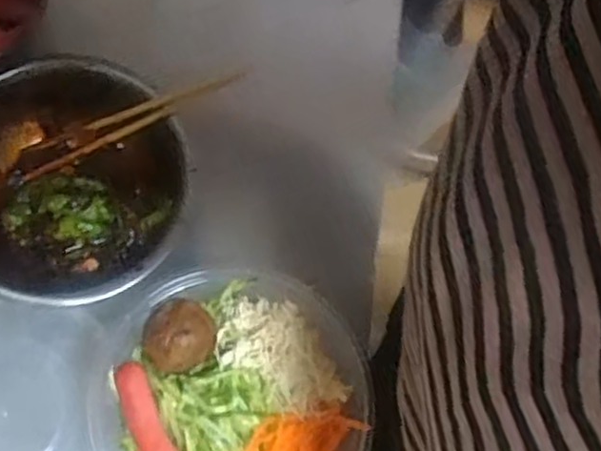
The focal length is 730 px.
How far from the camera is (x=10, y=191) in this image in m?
0.530

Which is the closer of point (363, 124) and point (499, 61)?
point (499, 61)

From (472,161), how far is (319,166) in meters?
0.533

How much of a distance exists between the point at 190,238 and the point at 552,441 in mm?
363

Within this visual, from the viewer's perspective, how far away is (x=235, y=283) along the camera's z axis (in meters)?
0.467

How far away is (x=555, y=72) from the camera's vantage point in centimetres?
27.7

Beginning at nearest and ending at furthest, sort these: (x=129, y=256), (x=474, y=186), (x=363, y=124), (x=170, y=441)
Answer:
(x=474, y=186) → (x=170, y=441) → (x=129, y=256) → (x=363, y=124)

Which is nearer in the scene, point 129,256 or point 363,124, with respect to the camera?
point 129,256

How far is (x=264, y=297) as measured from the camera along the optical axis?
1.552 ft

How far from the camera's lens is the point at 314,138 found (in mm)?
802

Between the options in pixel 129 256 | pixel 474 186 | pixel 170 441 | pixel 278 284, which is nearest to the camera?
pixel 474 186

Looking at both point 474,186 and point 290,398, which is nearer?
point 474,186

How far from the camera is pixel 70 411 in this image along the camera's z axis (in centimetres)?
48.3

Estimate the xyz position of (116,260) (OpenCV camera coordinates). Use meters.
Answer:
(-0.133, 0.026, 0.515)

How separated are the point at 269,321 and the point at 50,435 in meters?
0.170

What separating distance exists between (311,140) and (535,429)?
0.585 metres

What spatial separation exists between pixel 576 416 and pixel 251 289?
0.884 ft

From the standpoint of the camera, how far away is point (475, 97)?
32.1 centimetres

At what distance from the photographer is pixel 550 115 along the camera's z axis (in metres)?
0.277

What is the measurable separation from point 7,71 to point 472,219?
14.14 inches

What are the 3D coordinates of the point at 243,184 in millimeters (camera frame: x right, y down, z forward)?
(-63, -45, 794)

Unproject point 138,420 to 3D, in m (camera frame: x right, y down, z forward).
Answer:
(-0.095, 0.115, 0.422)

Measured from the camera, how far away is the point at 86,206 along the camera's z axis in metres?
0.514
